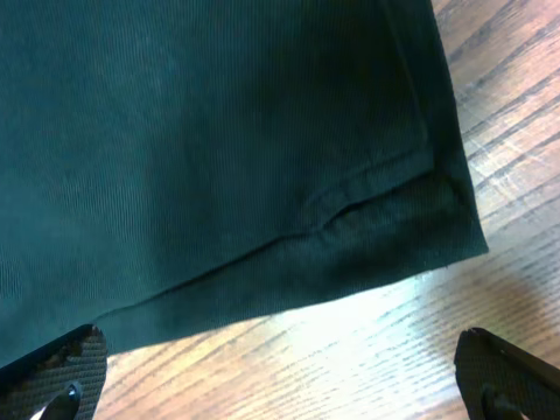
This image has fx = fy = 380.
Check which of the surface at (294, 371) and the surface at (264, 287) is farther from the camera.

Between the surface at (294, 371) and the surface at (264, 287), the greater distance from the camera belongs to the surface at (294, 371).

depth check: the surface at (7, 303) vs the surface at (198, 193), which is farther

Between the surface at (198, 193) and the surface at (7, 303), the one that lies farther from the camera is the surface at (7, 303).

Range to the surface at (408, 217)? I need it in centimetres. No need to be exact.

The picture puts the surface at (408, 217) at a depth of 13 centimetres.

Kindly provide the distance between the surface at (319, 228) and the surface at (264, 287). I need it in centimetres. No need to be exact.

Going straight from the surface at (319, 228) to the surface at (264, 287) covers 3 centimetres.

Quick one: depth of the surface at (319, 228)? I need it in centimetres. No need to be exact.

The distance between the camera and the surface at (319, 228) comes out to 13 centimetres.

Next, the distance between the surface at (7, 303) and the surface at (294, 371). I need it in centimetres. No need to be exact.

The distance separating the surface at (7, 303) and the surface at (294, 371) is roughly 13 centimetres.

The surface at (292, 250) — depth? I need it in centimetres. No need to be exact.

The picture puts the surface at (292, 250) at a depth of 14 centimetres.

